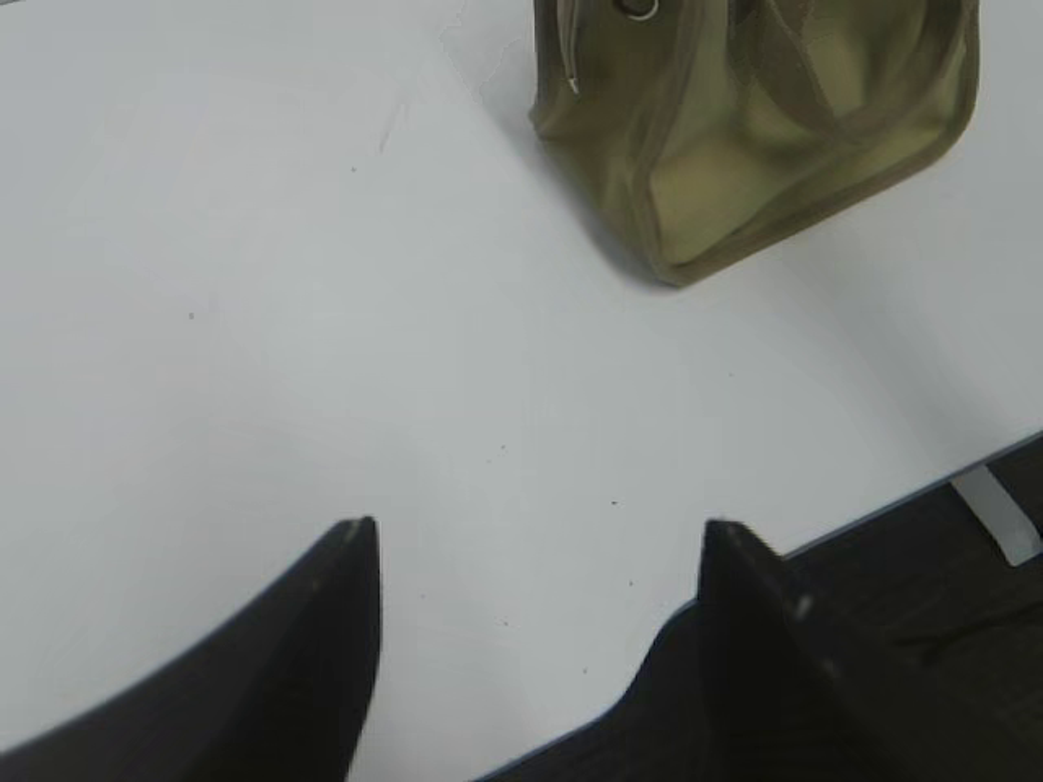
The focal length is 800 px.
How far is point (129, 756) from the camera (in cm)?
6.3
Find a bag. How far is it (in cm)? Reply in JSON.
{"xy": [766, 131], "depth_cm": 39.3}
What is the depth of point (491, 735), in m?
0.314
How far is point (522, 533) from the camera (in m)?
0.357
